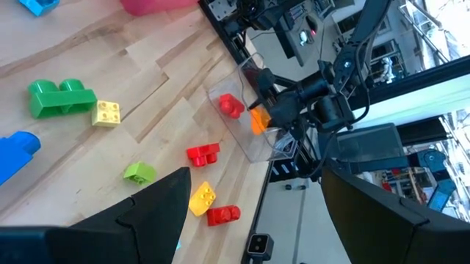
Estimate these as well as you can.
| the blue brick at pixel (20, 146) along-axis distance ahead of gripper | 0.12 meters |
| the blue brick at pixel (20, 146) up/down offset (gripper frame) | down: 0.04 meters |
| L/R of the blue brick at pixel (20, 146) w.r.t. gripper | left |
